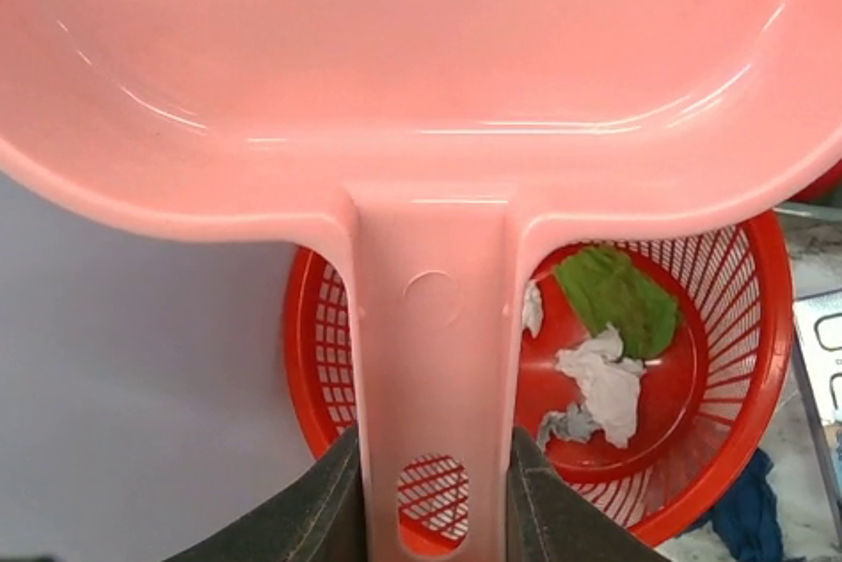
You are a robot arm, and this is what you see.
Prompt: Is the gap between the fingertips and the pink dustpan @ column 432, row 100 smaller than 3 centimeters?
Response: nope

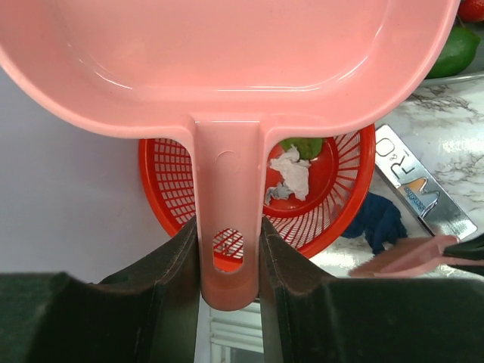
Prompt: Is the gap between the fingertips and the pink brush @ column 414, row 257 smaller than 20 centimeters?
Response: nope

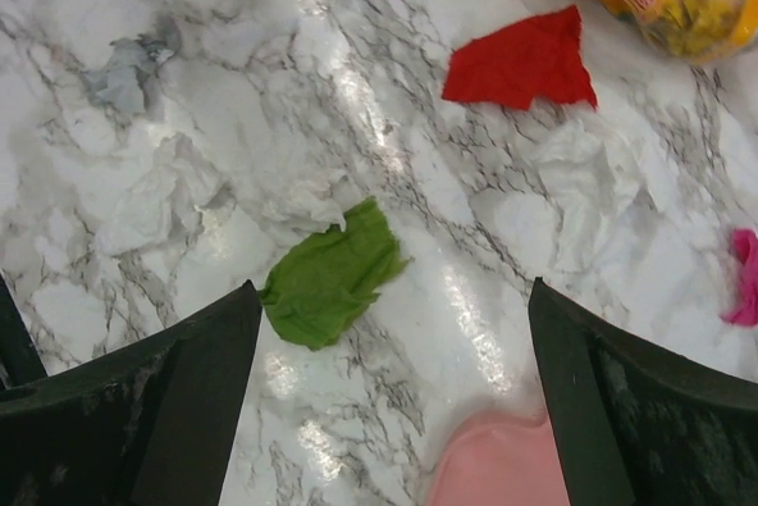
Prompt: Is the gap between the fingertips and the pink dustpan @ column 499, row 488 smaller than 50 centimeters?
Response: yep

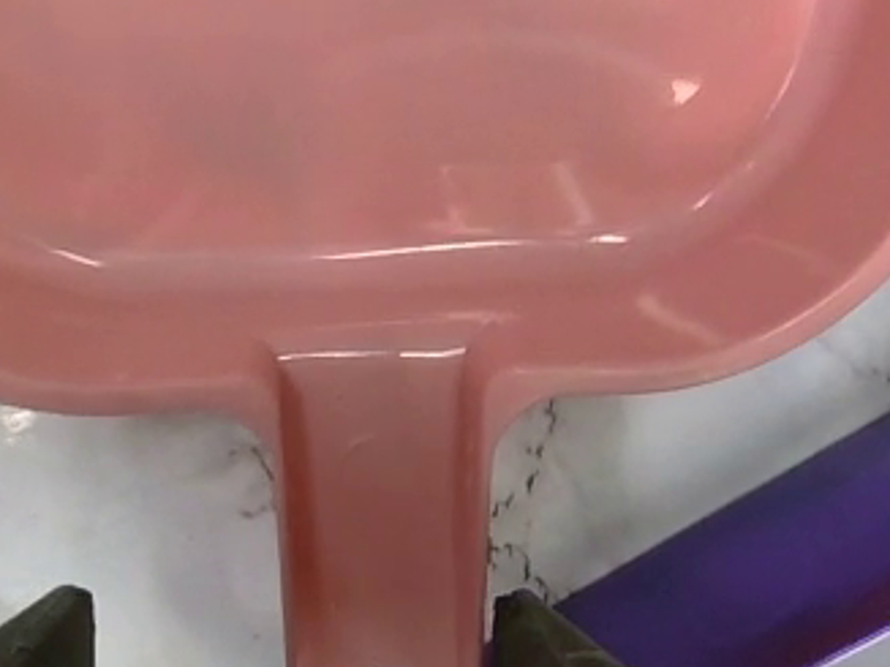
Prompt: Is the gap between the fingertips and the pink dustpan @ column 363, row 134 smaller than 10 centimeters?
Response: yep

